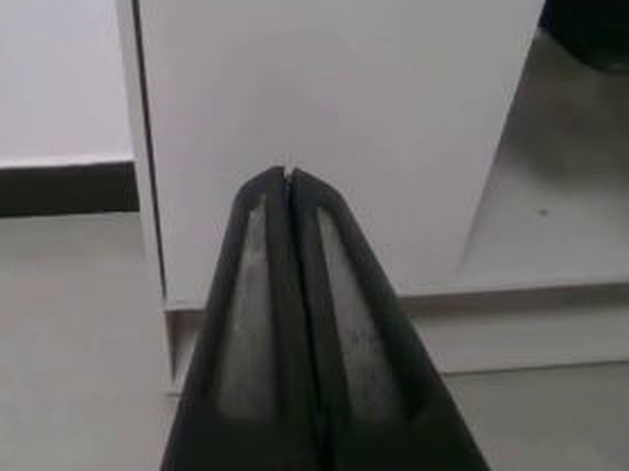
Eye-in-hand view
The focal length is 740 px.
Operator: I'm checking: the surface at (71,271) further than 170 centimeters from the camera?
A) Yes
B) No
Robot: B
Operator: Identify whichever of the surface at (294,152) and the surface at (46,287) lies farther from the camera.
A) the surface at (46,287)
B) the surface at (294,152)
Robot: A
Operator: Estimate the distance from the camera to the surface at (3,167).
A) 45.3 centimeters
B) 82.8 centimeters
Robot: B
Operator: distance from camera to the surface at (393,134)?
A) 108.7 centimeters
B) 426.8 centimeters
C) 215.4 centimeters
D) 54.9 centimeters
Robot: D
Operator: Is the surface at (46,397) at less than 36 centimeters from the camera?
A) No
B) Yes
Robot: A
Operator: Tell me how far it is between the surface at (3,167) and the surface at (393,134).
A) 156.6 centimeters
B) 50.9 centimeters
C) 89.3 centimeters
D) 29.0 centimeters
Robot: B
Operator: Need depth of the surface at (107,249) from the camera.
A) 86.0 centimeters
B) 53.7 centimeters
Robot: A
